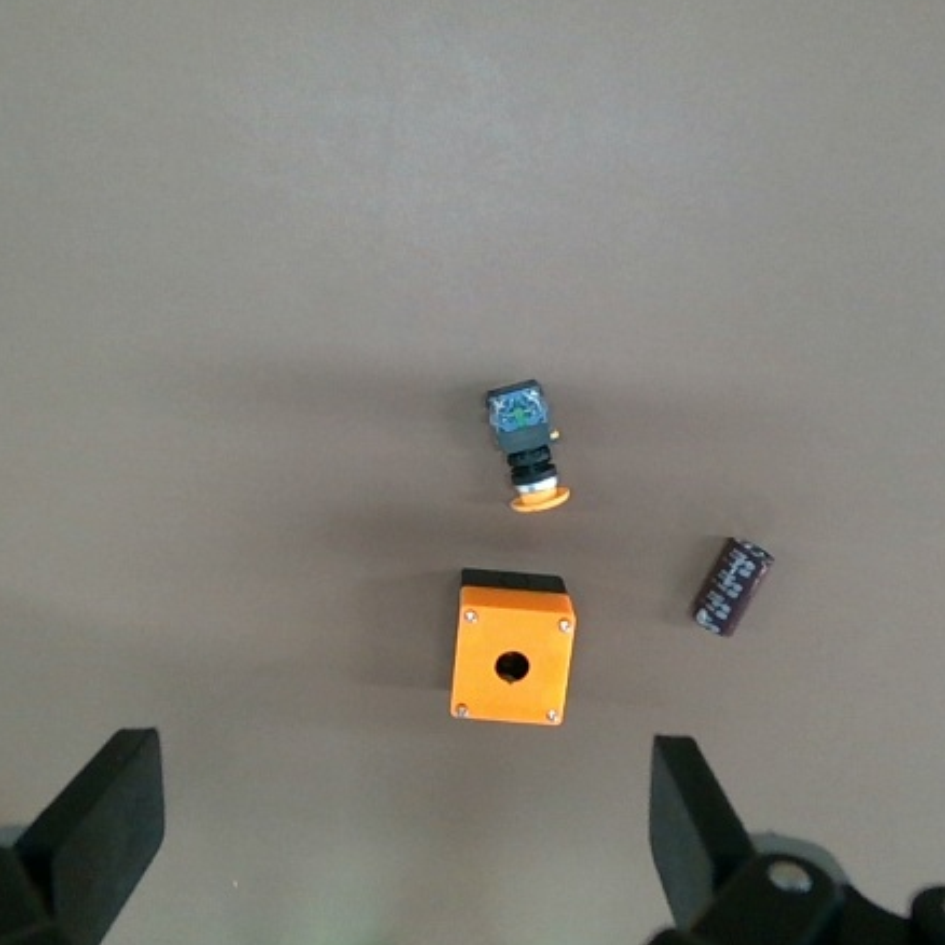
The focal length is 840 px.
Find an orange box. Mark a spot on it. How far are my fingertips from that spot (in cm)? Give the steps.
Where the fingertips would meet: at (414, 756), depth: about 16.4 cm
Orange box: at (514, 648), depth: about 52.0 cm
Forward = object depth - fingertip depth = 52.0 - 16.4 = 35.6 cm
Right of the fingertips: about 3.9 cm
Down from the fingertips: about 6.2 cm
Straight-line distance = sqrt(forward^2 + right^2 + down^2) = sqrt(35.6^2 + 3.9^2 + 6.2^2) = 36.3 cm
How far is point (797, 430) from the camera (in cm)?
54.7
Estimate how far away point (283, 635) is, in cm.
58.2
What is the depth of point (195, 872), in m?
0.631
